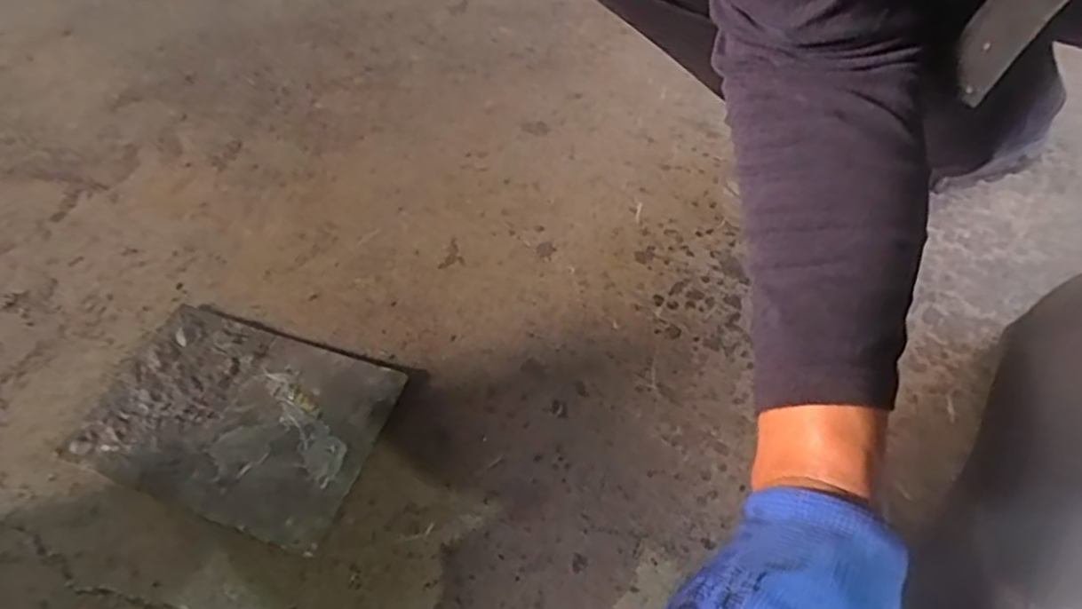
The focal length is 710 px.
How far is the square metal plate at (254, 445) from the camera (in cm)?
47.5
